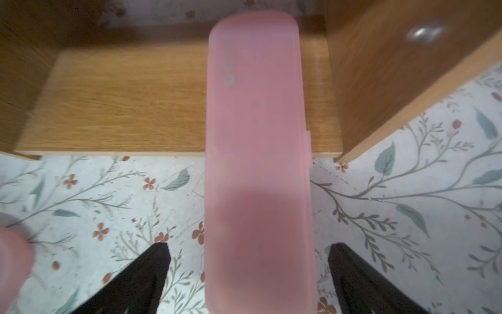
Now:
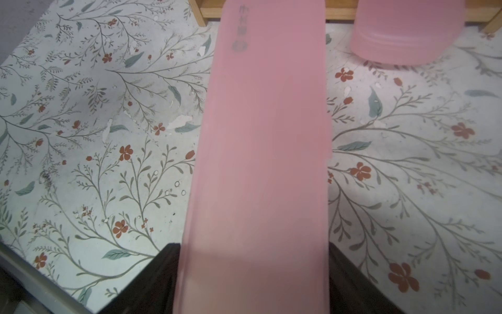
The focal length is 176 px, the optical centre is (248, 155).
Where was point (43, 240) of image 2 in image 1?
out of view
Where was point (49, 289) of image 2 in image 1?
out of view
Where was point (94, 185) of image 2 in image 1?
out of view
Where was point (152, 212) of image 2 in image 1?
out of view
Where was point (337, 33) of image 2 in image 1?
[196, 167]
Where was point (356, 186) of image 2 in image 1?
out of view
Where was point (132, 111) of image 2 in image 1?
out of view
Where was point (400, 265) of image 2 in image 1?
out of view
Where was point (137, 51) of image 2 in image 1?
out of view
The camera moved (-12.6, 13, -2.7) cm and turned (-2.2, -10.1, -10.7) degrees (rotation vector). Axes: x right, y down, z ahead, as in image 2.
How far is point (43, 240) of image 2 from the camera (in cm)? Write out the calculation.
Same point in image 1: out of view, so can't triangulate
Depth by eye ≈ 19.4 cm
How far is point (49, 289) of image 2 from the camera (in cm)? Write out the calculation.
Same point in image 1: out of view, so can't triangulate
Depth by eye ≈ 17.5 cm
